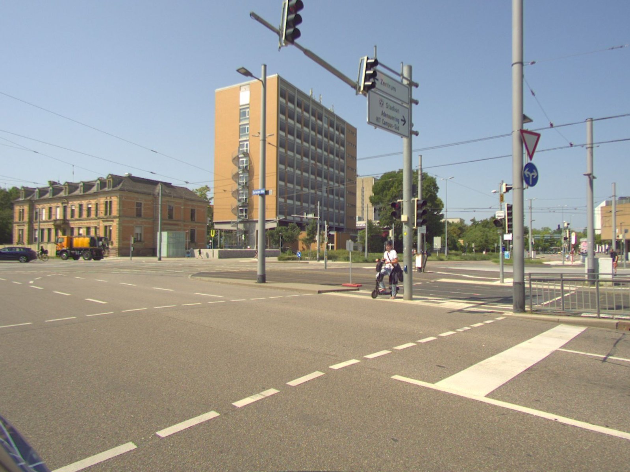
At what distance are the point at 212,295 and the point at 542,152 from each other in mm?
9688

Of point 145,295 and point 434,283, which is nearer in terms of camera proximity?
point 145,295

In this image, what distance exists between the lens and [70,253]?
5032 centimetres

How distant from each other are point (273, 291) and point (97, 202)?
215ft

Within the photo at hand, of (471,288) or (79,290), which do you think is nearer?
(79,290)

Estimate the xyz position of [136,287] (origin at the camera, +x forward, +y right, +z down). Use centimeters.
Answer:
(1501, -680, 191)

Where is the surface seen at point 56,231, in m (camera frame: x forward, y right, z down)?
(76.63, -50.28, -0.81)

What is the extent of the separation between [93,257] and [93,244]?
1661mm

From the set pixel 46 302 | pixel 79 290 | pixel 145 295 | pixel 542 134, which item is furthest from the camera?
pixel 79 290

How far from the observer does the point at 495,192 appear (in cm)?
1863

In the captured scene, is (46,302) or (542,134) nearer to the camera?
(542,134)

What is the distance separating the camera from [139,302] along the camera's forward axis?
10.3m

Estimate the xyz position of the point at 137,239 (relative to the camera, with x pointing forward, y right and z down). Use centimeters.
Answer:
(6857, -3098, 60)

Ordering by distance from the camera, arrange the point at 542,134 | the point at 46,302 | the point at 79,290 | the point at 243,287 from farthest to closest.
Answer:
the point at 243,287 > the point at 79,290 > the point at 46,302 > the point at 542,134

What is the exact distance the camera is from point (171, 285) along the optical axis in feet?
53.4

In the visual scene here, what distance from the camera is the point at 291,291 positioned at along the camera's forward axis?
13.9m

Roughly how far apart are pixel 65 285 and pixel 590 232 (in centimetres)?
2215

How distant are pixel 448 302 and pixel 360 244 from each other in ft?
213

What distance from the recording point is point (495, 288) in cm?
1669

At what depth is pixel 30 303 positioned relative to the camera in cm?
1005

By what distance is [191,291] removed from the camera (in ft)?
44.1

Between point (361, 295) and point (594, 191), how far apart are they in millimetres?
12351

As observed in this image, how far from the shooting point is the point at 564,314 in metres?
8.77
